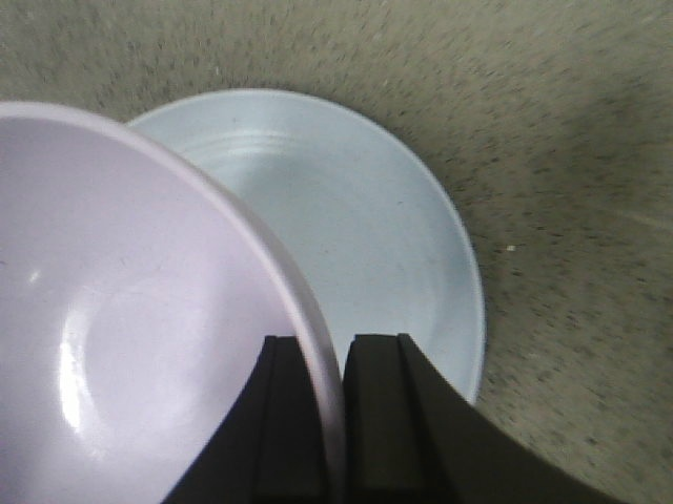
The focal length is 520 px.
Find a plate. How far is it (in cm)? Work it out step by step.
Pixel: (372, 231)
Opposite edges: (229, 90), (479, 377)
Apparent size = √((479 − 229)² + (377 − 90)²) = 381 px
True size ≈ 18.2 cm
Distance = focal length × true size / apparent size = 520 × 18.2 / 381 = 24.8 cm
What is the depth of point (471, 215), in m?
0.273
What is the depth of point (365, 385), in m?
0.099
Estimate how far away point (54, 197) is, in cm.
14.1
